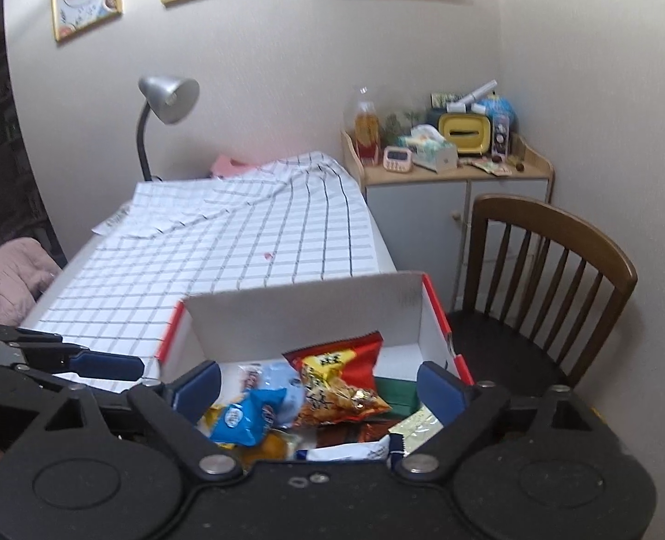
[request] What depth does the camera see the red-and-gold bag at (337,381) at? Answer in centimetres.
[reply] That's 30.8 centimetres.
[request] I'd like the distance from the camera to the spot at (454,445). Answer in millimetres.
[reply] 61 millimetres, roughly.
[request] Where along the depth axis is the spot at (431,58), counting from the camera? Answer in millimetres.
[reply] 965 millimetres from the camera.
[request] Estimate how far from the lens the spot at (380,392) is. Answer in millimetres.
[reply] Estimated at 352 millimetres.
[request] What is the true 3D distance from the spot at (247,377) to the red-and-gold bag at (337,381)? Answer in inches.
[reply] Around 5.3 inches, point to point.
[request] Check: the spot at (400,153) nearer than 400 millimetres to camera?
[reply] No
